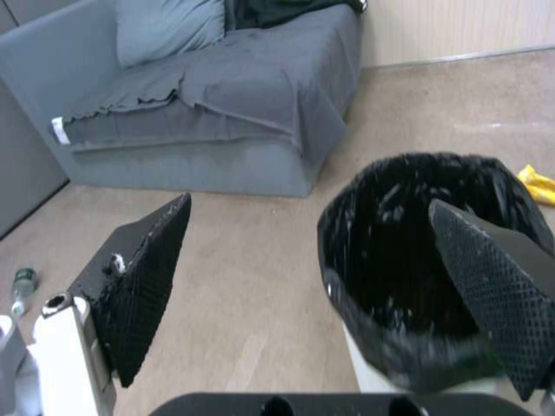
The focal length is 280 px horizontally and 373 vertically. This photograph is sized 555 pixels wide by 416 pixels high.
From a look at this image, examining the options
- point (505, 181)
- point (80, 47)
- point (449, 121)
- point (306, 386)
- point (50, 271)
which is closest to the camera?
point (505, 181)

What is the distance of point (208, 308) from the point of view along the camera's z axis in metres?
0.714

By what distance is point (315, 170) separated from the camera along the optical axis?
852 mm

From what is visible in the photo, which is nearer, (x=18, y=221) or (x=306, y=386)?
(x=306, y=386)

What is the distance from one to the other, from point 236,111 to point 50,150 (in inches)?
51.61

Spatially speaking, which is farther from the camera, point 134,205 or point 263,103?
point 134,205

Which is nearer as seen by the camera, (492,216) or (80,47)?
(492,216)

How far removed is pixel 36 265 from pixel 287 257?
3.386 ft

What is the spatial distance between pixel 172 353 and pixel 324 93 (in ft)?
1.972

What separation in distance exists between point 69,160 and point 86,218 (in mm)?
342

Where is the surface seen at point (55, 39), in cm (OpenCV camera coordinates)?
(-101.0, -59.6, 128.4)

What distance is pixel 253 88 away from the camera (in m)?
0.746

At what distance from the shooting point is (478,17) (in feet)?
3.473

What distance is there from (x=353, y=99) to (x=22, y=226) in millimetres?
1630

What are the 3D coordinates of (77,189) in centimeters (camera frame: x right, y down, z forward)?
(-104.2, -9.1, 147.0)

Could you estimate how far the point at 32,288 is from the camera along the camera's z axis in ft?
3.240

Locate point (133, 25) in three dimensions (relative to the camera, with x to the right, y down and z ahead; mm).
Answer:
(-679, -663, 1330)

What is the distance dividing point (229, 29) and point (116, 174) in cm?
70.4

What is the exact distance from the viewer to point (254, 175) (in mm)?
909

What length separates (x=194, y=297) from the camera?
75.1 cm

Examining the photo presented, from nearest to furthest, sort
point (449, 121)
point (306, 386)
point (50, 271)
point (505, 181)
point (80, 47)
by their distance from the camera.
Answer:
point (505, 181) < point (306, 386) < point (449, 121) < point (50, 271) < point (80, 47)

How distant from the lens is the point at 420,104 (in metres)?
1.011

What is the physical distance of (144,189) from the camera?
1.225m
